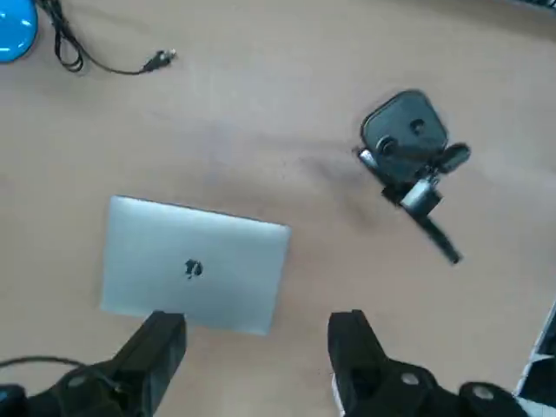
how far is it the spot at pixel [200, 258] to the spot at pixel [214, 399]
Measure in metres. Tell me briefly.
approx 0.295 m
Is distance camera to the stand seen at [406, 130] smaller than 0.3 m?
no
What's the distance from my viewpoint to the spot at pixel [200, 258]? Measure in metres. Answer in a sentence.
The camera is 0.585 m from the spot at pixel [200, 258].
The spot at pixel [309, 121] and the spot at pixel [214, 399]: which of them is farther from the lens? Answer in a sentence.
That would be the spot at pixel [214, 399].
